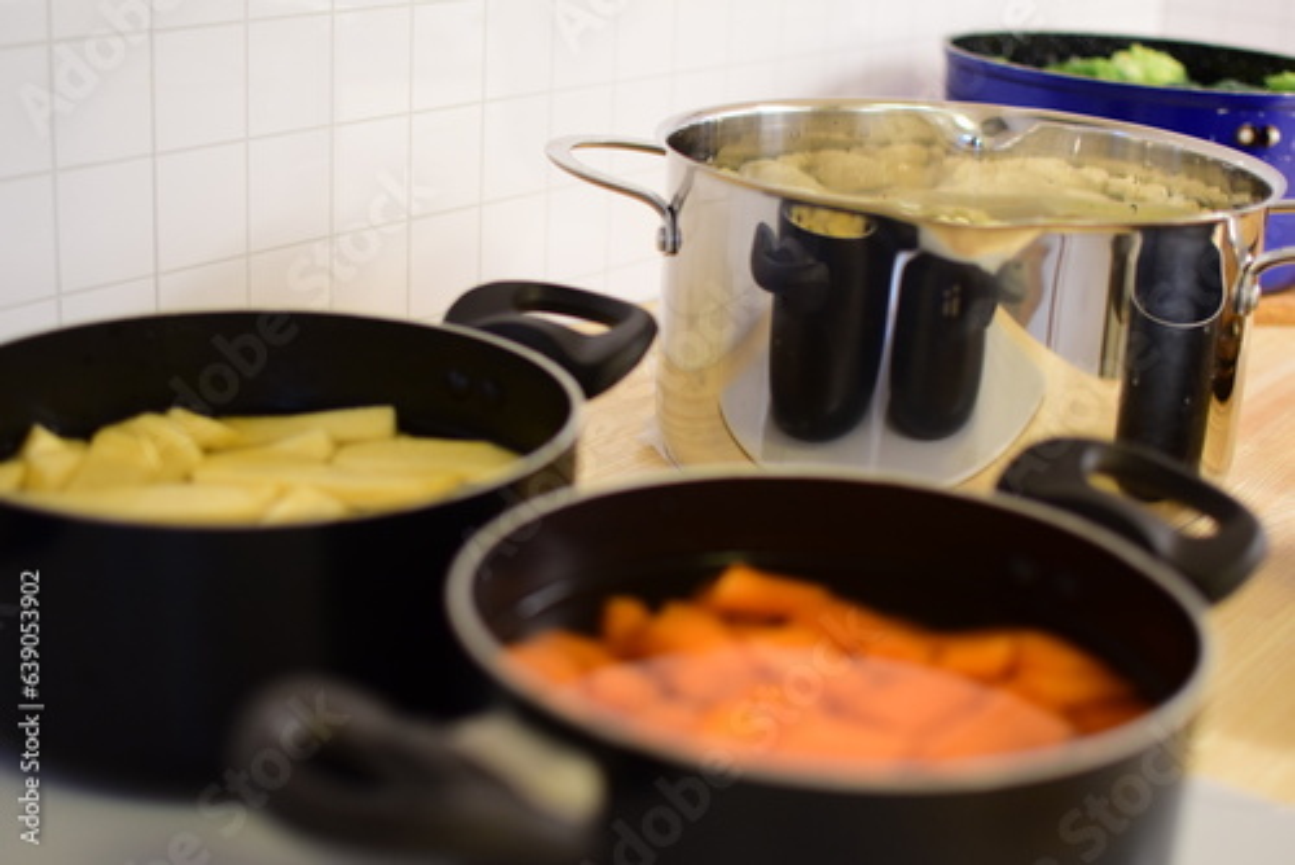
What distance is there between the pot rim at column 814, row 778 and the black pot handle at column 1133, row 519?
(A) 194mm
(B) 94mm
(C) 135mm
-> (A) 194mm
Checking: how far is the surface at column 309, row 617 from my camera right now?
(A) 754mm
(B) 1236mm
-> (A) 754mm
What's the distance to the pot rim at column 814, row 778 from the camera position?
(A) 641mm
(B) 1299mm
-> (A) 641mm
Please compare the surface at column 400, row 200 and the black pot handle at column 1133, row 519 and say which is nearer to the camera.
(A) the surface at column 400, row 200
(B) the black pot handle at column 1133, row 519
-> (B) the black pot handle at column 1133, row 519
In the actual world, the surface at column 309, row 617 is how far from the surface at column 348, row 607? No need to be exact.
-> 12mm
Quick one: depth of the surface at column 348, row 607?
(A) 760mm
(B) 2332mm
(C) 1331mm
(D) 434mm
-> (A) 760mm
